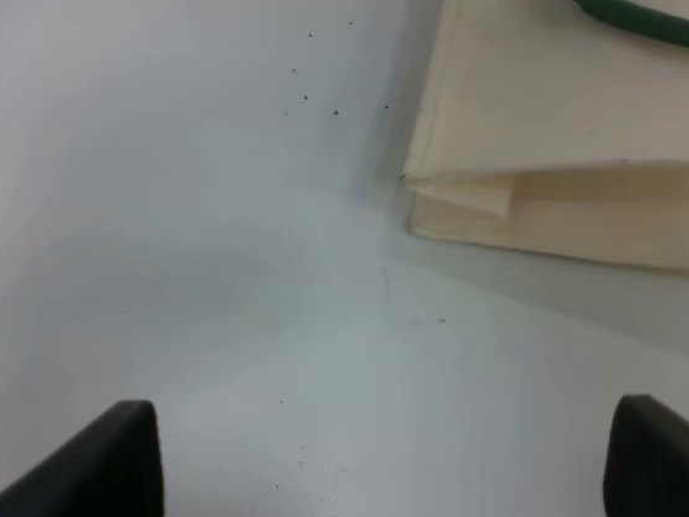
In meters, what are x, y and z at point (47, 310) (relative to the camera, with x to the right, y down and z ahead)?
(-0.145, 0.026, 0.372)

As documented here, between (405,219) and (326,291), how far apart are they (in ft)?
0.199

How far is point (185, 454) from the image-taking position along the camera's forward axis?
333mm

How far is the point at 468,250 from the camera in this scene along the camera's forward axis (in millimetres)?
391

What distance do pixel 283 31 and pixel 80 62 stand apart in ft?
0.406

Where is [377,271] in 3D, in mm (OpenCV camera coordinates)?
(17, 7, 384)

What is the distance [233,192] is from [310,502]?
0.567 feet

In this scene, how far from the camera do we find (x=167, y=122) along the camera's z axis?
436 millimetres

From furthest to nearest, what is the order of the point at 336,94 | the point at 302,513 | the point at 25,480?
1. the point at 336,94
2. the point at 302,513
3. the point at 25,480

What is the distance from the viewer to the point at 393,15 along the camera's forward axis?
0.471m

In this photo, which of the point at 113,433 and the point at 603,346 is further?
the point at 603,346

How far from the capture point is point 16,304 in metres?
0.373

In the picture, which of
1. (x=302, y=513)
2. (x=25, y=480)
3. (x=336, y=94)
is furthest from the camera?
(x=336, y=94)

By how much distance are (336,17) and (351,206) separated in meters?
0.140

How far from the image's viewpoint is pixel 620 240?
1.251 ft

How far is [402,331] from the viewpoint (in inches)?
14.41

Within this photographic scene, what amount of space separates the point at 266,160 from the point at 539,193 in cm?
15.1

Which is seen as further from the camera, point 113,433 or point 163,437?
point 163,437

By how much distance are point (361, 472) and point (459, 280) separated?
0.112m

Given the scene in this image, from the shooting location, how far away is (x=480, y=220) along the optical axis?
38.2cm

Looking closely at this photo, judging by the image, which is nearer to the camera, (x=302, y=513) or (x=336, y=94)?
(x=302, y=513)

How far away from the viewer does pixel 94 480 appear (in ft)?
0.319

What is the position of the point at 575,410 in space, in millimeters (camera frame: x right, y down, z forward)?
(107, 71, 345)
